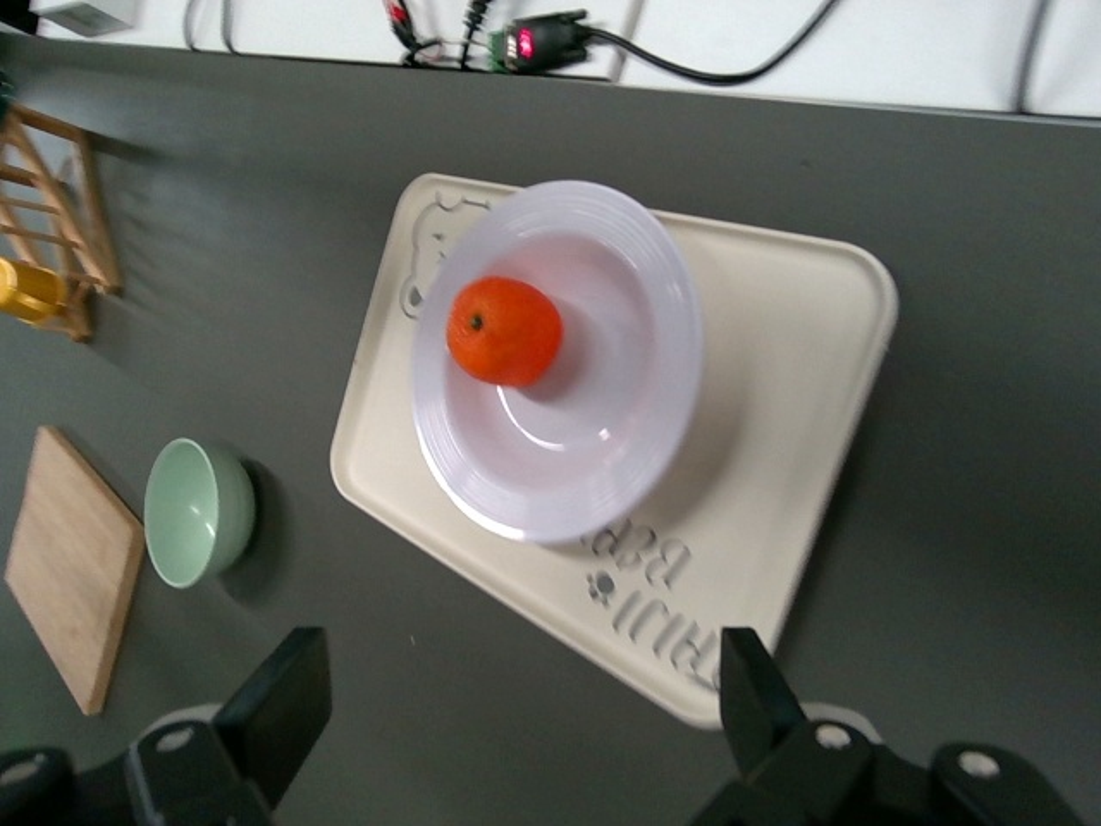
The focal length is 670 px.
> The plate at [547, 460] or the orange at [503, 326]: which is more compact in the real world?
the orange
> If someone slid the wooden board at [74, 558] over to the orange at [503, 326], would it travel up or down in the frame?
up
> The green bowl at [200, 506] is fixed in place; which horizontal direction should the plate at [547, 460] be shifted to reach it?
left
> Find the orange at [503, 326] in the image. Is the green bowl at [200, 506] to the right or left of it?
left
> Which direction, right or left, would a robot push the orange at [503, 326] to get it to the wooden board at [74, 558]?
left
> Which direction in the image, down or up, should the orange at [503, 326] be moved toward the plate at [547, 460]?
down
